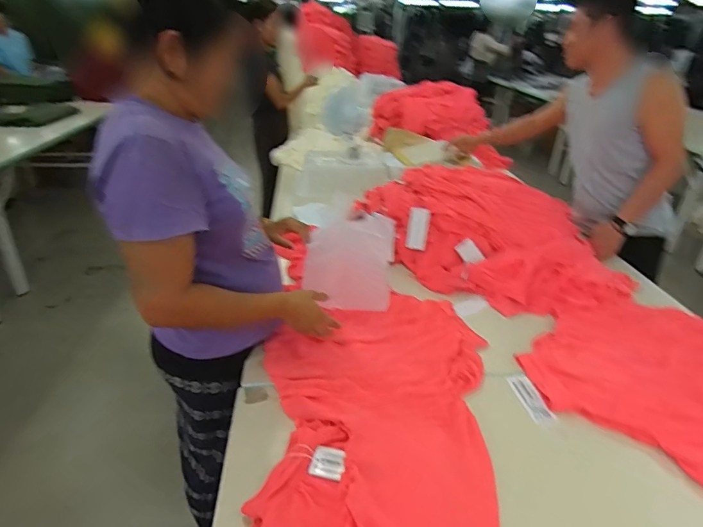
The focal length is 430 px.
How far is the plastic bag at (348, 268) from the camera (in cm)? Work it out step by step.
Opposite edges: (366, 214), (366, 311)
Real size ≈ 24.0 cm
Apparent size = 311 − 214 = 97 px
Distance = focal length × real size ÷ apparent size = 430 × 24.0 ÷ 97 = 106.4 cm
